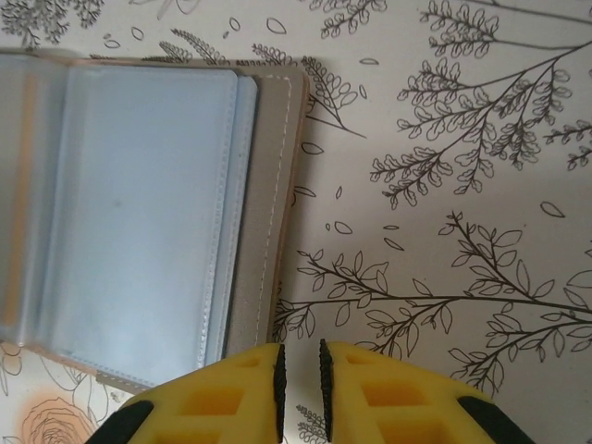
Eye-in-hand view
**Question:** the depth at the spot at pixel column 207, row 162? Roughly is fine.
**Answer:** around 4 in

**Question:** The spot at pixel column 400, row 396 — depth? Roughly is fine.
**Answer:** around 3 in

**Question:** Q: distance between the spot at pixel column 481, row 117 and the spot at pixel column 295, row 166? Roughly is fine.
**Answer:** around 2 in

**Question:** What's the length of the vector from the spot at pixel column 193, row 34 to the spot at pixel column 400, row 396? Roughly is fine.
**Answer:** around 4 in

